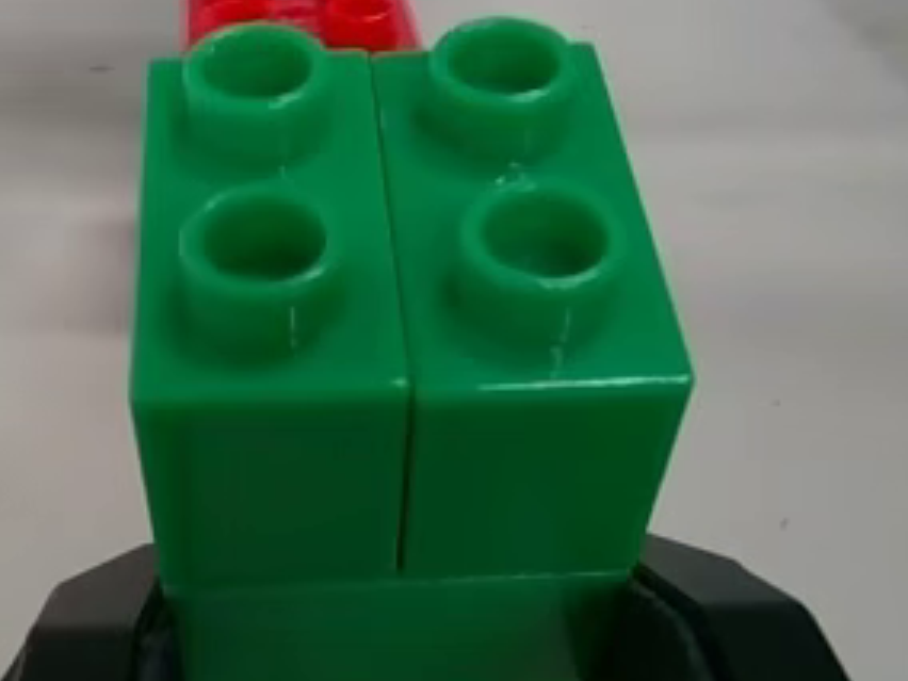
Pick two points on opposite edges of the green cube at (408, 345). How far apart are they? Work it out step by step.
True span ≈ 3.3 cm
Opposite edges: (133, 366), (678, 326)
Apparent span = √((678 − 133)² + (366 − 326)²) = 546 px
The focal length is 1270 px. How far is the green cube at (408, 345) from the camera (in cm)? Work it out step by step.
Distance = focal length × true span / apparent span = 1270 × 3.3 / 546 = 7.7 cm
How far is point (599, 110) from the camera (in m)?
0.088
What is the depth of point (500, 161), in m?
0.086
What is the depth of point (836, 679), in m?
0.071
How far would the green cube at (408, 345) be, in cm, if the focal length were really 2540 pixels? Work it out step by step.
Distance = focal length × true span / apparent span = 2540 × 3.3 / 546 = 15.4 cm
